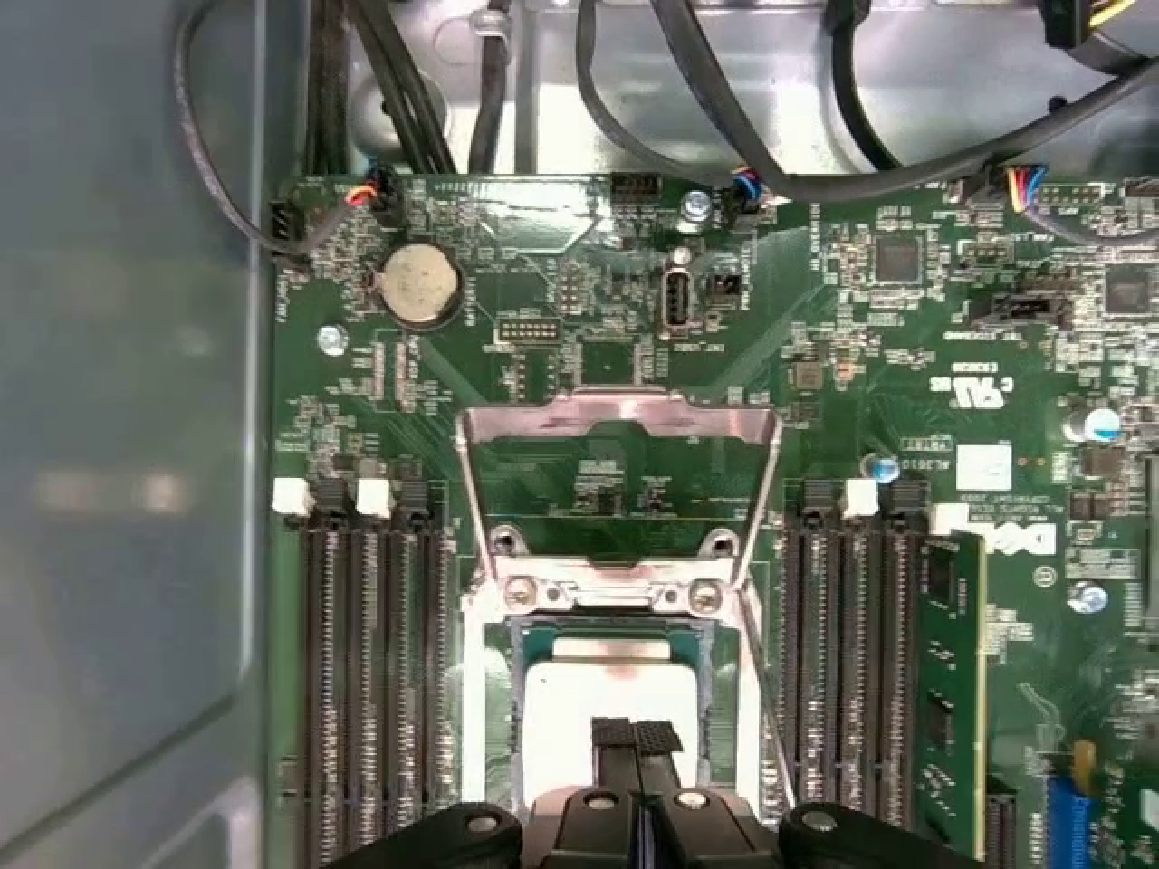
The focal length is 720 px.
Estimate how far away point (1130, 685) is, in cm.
18.0
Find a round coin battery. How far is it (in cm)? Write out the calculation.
Location: (421, 283)
Edge pixels: (391, 255), (446, 310)
Size in pixels = √((446 - 391)² + (310 - 255)²) = 78 px
True size ≈ 2.0 cm
Depth = focal length · true size / size in pixels = 720 · 2.0 / 78 = 18.5 cm
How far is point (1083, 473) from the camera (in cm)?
18.0
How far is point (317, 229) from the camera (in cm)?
17.4
